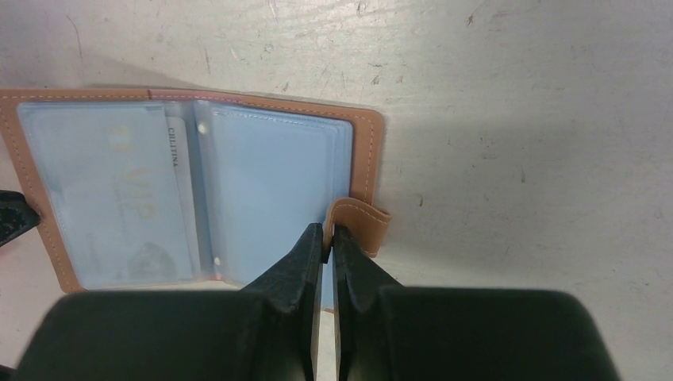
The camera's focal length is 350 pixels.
Which is farther from the spot the photo was taken from, the spot at pixel [436, 44] or the spot at pixel [128, 140]? Answer: spot at pixel [128, 140]
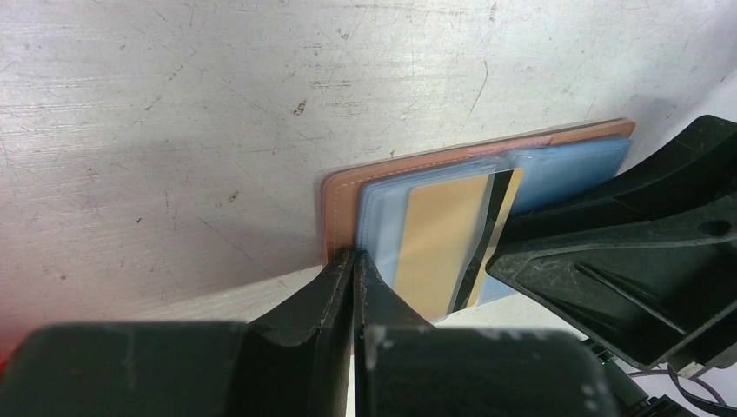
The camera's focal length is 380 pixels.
Which is farther from the spot the photo was taken from, the spot at pixel [255, 157] or the spot at pixel [597, 89]? Answer: spot at pixel [597, 89]
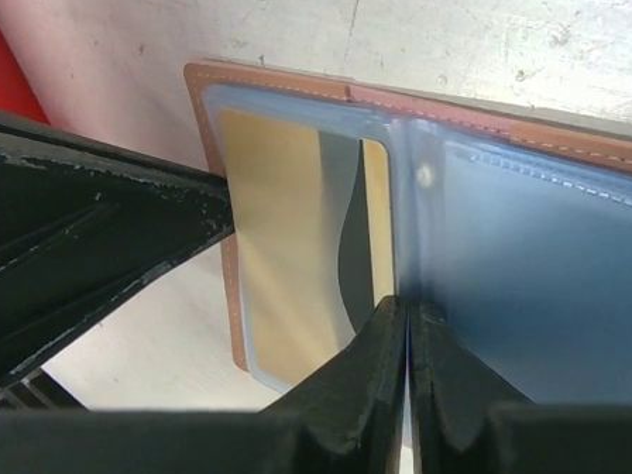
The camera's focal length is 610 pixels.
Which is farther from the spot the photo was taken from, the spot at pixel [274, 188] or the spot at pixel [557, 313]? Answer: spot at pixel [274, 188]
